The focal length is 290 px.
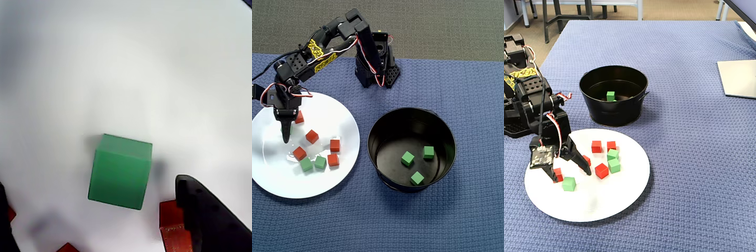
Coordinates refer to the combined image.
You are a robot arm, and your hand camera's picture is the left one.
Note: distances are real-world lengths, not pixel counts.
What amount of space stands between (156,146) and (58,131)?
0.134 ft

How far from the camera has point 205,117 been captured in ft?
0.364

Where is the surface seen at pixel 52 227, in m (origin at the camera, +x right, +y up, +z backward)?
(-0.037, -0.050, -0.131)

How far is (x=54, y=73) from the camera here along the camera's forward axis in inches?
4.41

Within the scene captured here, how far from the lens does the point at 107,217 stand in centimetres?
12.7

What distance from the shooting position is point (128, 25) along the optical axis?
4.11 inches

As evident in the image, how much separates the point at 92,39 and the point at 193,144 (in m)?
0.057

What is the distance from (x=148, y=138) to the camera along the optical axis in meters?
0.115

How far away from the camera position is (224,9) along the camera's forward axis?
0.098 metres

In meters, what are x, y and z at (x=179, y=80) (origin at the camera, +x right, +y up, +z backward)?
(0.020, 0.017, -0.108)

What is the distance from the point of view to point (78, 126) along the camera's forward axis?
4.57 inches

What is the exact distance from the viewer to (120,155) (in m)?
0.101

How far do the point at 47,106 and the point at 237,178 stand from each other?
0.086 metres
